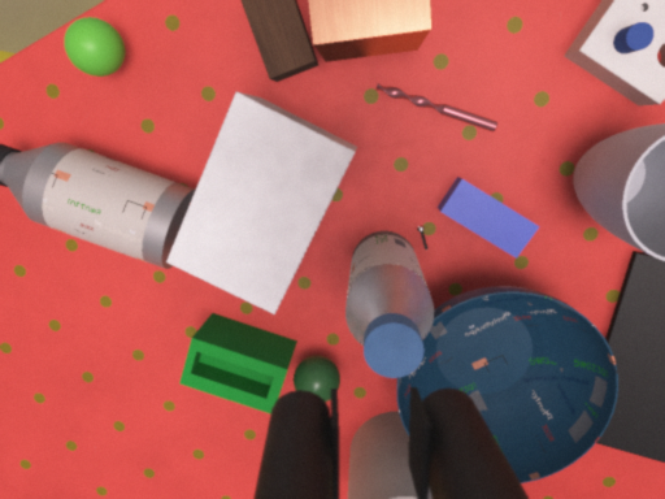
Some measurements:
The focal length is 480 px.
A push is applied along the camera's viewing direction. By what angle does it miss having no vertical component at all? about 75 deg
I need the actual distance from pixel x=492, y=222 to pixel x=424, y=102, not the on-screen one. about 0.104m
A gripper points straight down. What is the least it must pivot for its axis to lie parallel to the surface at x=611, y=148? about 6 deg
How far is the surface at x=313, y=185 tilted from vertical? about 90 deg
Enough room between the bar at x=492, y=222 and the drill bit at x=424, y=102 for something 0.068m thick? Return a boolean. false
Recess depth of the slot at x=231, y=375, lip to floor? about 0.020m
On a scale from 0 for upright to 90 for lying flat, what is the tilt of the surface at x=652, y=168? about 18 deg
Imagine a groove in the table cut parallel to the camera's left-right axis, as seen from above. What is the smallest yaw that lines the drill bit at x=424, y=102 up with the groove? about 18 deg
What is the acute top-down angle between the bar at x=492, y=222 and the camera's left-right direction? about 31 deg
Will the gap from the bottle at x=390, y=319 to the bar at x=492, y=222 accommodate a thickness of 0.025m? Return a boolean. true
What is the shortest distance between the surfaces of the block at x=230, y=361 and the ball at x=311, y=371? about 0.006m
